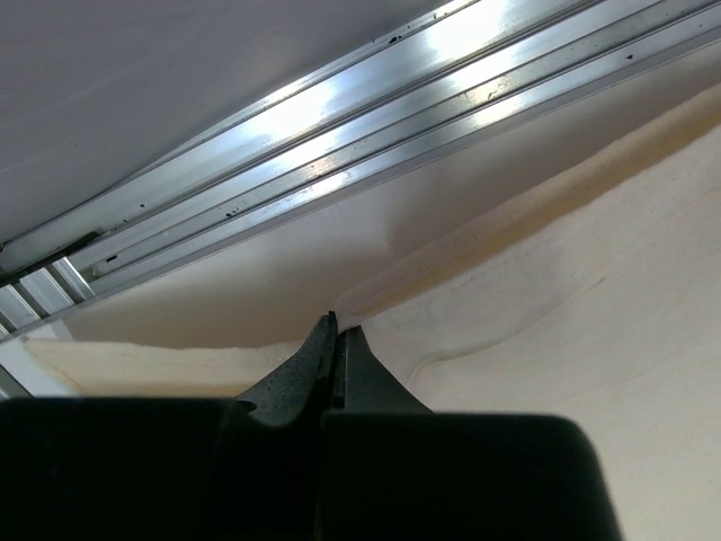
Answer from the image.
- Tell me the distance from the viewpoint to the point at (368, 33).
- 6.8 in
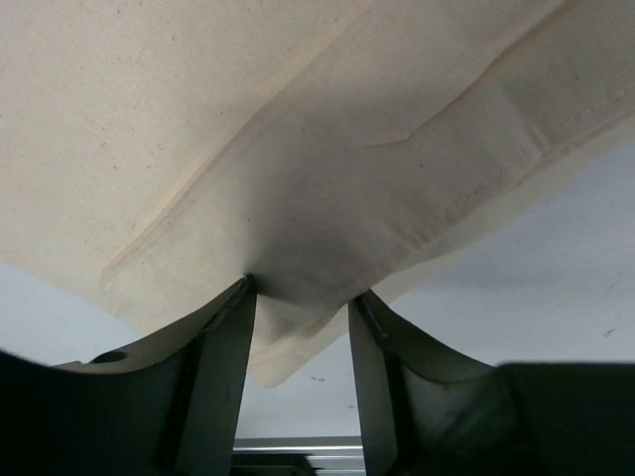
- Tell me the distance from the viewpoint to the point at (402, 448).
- 2.4 in
